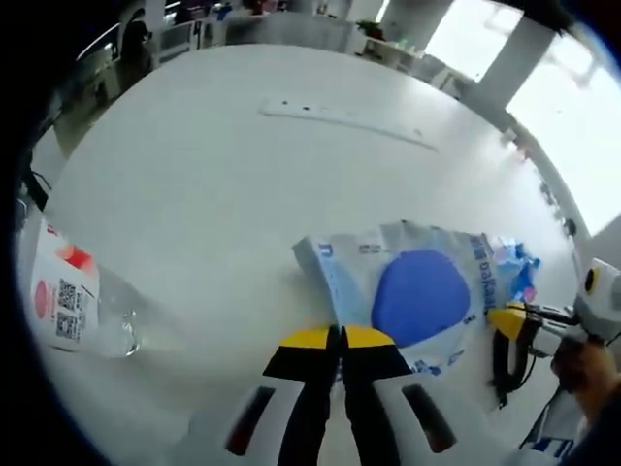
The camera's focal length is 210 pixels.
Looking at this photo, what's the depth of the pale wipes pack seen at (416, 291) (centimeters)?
14.4 centimeters
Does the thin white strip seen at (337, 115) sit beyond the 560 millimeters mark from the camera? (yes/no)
no
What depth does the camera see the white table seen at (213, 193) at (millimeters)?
159 millimeters
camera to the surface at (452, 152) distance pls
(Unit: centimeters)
32.2 centimeters
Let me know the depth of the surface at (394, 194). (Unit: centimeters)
21.3 centimeters
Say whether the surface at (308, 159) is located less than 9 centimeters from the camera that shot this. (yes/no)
no
